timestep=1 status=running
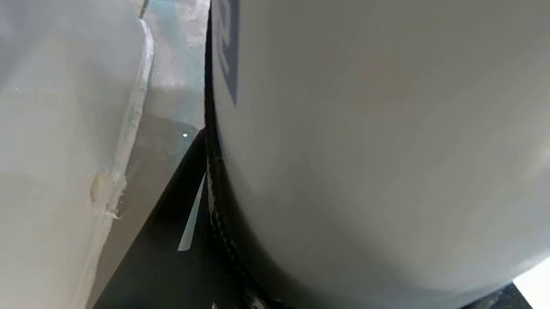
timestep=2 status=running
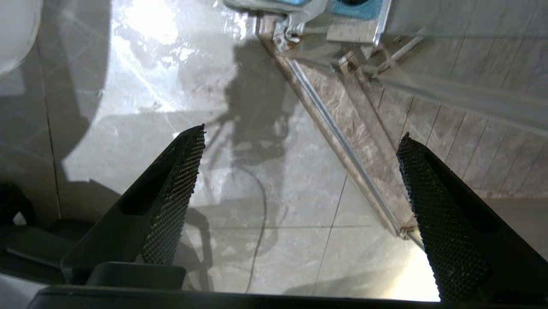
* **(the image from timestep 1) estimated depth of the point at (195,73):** 0.269 m
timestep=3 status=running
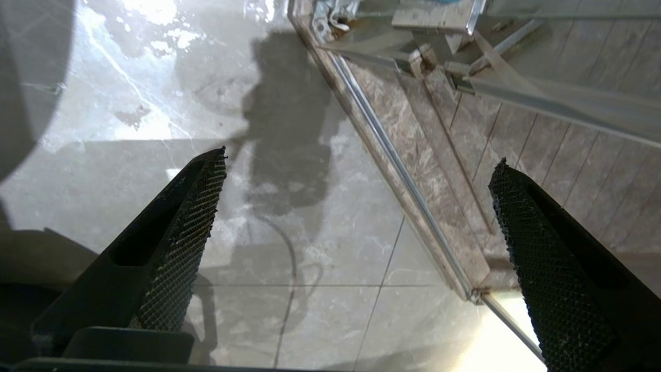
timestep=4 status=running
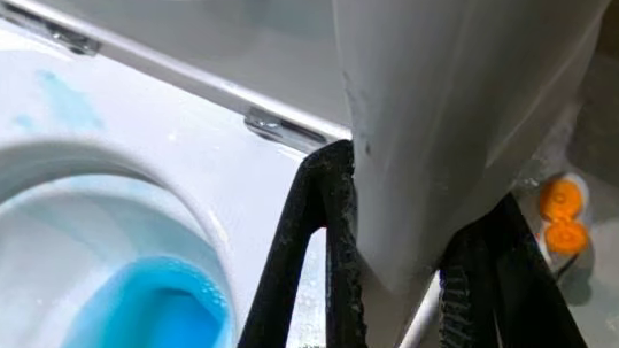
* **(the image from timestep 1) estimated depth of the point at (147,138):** 0.250 m
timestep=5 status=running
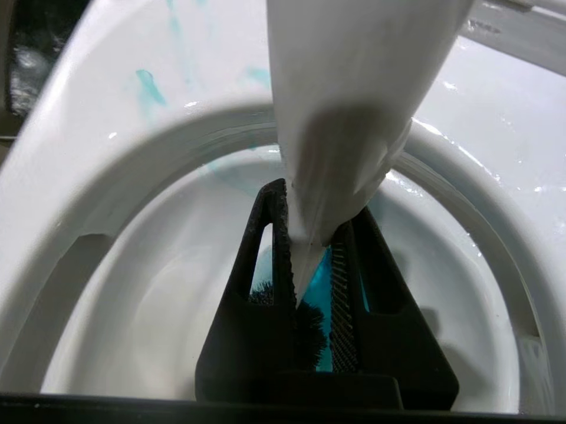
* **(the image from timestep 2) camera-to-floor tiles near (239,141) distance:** 0.566 m
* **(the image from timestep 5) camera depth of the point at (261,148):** 0.249 m
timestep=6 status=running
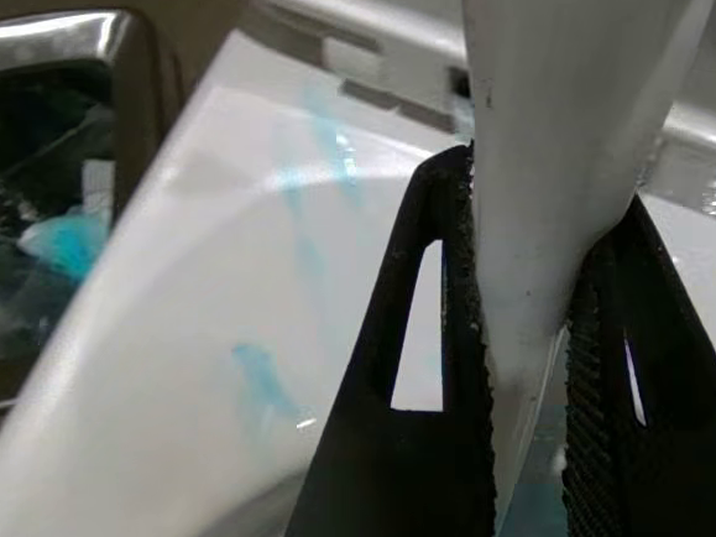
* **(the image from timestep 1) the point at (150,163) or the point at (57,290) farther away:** the point at (150,163)
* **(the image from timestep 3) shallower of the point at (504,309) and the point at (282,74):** the point at (282,74)
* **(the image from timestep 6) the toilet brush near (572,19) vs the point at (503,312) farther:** the point at (503,312)
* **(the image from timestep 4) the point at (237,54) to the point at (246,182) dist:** 0.091 m
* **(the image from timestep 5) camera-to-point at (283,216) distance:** 0.106 m
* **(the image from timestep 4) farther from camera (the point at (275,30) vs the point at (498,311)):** the point at (275,30)
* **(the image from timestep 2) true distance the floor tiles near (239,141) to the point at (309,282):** 0.462 m
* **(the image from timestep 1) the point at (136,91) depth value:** 0.256 m
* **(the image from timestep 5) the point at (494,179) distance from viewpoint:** 0.170 m
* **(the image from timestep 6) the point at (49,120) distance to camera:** 0.504 m
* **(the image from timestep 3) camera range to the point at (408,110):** 0.526 m
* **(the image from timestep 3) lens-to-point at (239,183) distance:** 0.532 m
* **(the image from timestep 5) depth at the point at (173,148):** 0.227 m
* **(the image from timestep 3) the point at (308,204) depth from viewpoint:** 0.581 m
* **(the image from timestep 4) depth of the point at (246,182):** 0.426 m
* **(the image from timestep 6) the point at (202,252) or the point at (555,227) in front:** the point at (555,227)
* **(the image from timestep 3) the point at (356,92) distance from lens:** 0.489 m
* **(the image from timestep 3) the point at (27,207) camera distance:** 0.455 m
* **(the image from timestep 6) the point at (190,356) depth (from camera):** 0.234 m
